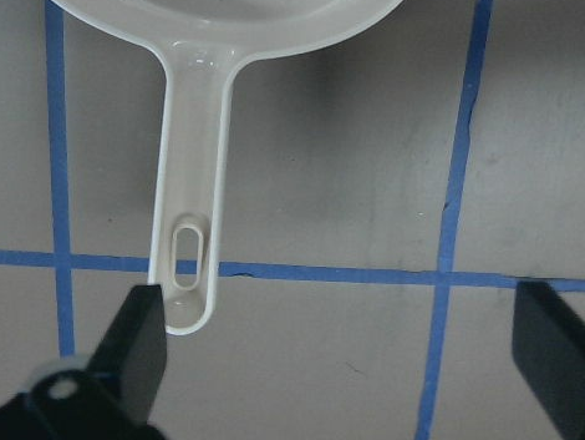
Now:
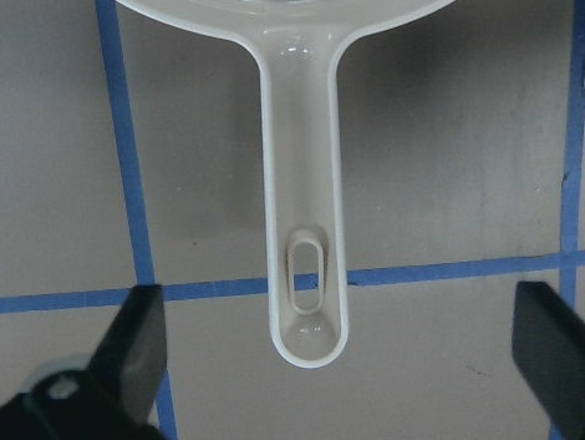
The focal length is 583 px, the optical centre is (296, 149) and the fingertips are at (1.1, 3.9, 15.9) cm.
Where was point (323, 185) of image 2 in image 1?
[211, 181]
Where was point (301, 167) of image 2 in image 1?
[193, 164]
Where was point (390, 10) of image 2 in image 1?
[287, 40]
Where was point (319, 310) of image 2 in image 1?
[195, 288]
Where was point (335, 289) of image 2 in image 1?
[207, 270]
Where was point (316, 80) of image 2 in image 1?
[215, 91]
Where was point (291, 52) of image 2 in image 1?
[199, 64]
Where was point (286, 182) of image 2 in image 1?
[179, 175]
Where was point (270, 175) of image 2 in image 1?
[163, 167]
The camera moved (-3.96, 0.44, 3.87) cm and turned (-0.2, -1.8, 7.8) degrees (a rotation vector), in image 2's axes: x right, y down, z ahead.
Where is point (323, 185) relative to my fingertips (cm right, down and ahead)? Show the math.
In image 1: (211, 181)
Lens distortion: small
Without the rotation = (211, 181) rotated by (0.2, 1.8, -7.8) degrees = (235, 189)
Parallax in x = 235 − 323 = -88 px
Pixels from centre = 235 − 296 = -61 px
Depth = (focal length × move right − pixels from centre × move ahead) ÷ parallax = (583 × (-3.96) − (-61) × 3.87) ÷ (-88) = (-2308.68 − (-236.07)) ÷ (-88) = -2072.61 ÷ (-88) = 23.6 cm
Right of the camera = (x − centre x) × depth ÷ focal length = (323 − 296) × 23.6 ÷ 583 = 1.1 cm
Down from the camera = (y − centre y) × depth ÷ focal length = (185 − 149) × 23.6 ÷ 583 = 1.5 cm
From the fingertips = (right, down, depth) − fingertips = (1.1, 1.5, 23.6) − (1.1, 3.9, 15.9) = (0.0, -2.4, 7.7) cm
Would the fingertips close on that exact spot? no
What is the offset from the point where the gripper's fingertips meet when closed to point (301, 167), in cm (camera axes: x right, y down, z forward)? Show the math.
In image 1: (193, 164)
Lens distortion: small
Without the rotation = (193, 164) rotated by (0.2, 1.8, -7.8) degrees = (215, 174)
Parallax in x = 215 − 301 = -86 px
Pixels from centre = 215 − 296 = -81 px
Depth = (focal length × move right − pixels from centre × move ahead) ÷ parallax = (583 × (-3.96) − (-81) × 3.87) ÷ (-86) = (-2308.68 − (-313.47)) ÷ (-86) = -1995.21 ÷ (-86) = 23.2 cm
Right of the camera = (x − centre x) × depth ÷ focal length = (301 − 296) × 23.2 ÷ 583 = 0.2 cm
Down from the camera = (y − centre y) × depth ÷ focal length = (167 − 149) × 23.2 ÷ 583 = 0.7 cm
From the fingertips = (right, down, depth) − fingertips = (0.2, 0.7, 23.2) − (1.1, 3.9, 15.9) = (-0.9, -3.2, 7.3) cm
Would the fingertips close on that exact spot? no
